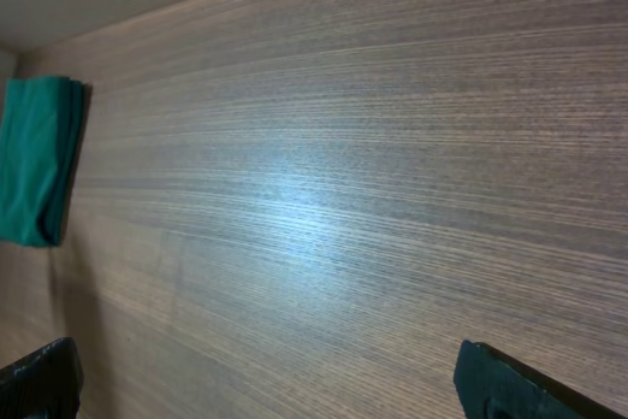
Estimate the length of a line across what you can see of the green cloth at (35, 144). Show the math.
Actual size ≈ 24.8 cm
Edge pixels: (18, 242), (48, 77)
Size in the image = √((48 - 18)² + (242 - 77)²) = 168 px
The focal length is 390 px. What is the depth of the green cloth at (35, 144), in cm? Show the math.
Depth = focal length · actual size / size in the image = 390 · 24.8 / 168 = 57.6 cm
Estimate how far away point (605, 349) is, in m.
0.198
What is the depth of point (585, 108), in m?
0.219
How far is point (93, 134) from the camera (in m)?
0.559
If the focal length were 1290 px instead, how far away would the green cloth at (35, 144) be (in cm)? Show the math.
Depth = focal length · actual size / size in the image = 1290 · 24.8 / 168 = 190.4 cm
